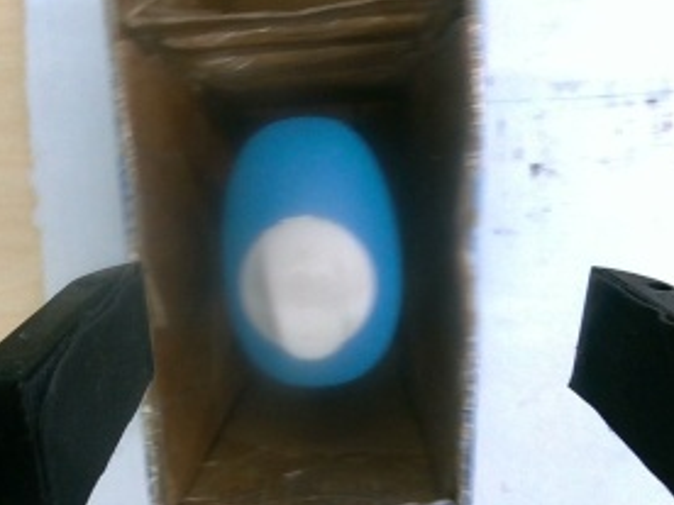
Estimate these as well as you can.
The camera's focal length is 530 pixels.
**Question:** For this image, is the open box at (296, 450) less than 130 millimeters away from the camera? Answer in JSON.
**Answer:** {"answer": false}

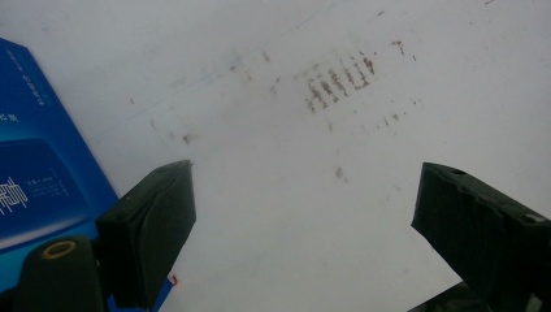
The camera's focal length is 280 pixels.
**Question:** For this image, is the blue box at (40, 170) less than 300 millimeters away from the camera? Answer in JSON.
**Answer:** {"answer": true}

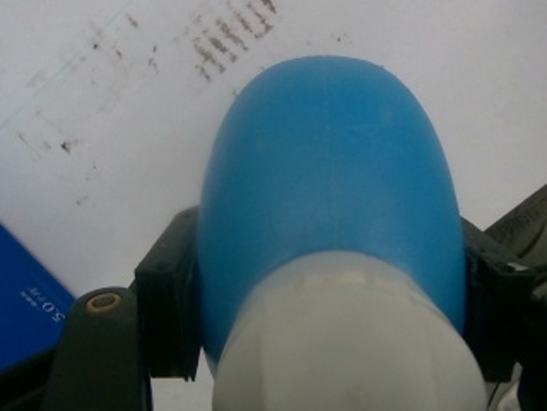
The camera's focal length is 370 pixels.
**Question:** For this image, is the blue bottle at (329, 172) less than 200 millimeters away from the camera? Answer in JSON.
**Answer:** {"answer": true}

